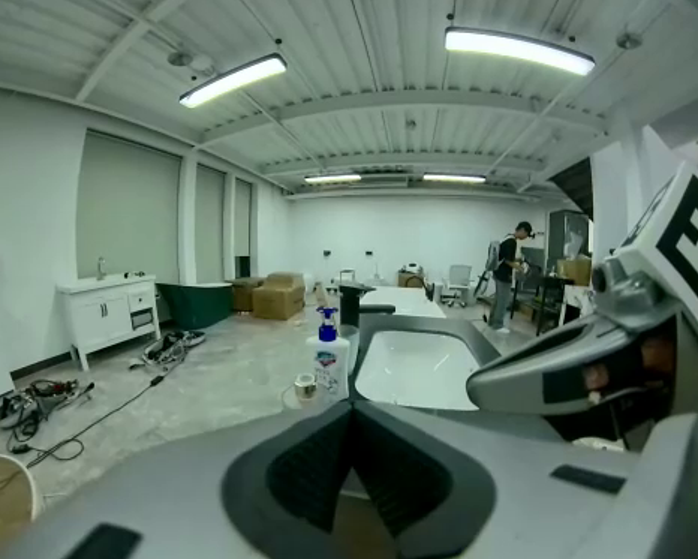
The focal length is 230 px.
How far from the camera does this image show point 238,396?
53.81 inches

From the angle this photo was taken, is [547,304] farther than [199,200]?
No

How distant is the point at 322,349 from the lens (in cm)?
33.8

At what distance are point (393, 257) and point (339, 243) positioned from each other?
49.19 inches

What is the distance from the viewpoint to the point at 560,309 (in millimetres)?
2404

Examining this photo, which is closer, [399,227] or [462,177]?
[462,177]

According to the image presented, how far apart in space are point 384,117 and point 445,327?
2.92m

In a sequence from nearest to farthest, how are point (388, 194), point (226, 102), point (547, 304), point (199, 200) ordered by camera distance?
1. point (226, 102)
2. point (547, 304)
3. point (199, 200)
4. point (388, 194)

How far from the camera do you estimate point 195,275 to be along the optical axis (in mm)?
3017

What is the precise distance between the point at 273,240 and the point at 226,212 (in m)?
1.35

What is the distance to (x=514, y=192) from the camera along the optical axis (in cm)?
407.9

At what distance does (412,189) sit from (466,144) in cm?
155.3

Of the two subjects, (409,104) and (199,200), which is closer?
(409,104)

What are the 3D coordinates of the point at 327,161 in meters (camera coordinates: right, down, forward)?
(-0.400, -2.191, 3.929)

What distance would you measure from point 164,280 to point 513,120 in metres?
5.04

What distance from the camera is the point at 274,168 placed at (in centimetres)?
411.6

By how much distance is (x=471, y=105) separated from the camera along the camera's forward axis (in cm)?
189.2

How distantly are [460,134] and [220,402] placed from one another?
4130 millimetres

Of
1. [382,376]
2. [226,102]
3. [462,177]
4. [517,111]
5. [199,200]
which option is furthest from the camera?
[462,177]

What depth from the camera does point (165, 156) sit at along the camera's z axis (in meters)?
2.46

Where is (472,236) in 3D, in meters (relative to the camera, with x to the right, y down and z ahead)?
(2.663, -0.962, 4.508)

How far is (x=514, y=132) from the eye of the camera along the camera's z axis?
2.42 m

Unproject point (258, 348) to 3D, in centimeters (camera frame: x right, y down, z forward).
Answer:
(-93.5, 70.4, 217.0)
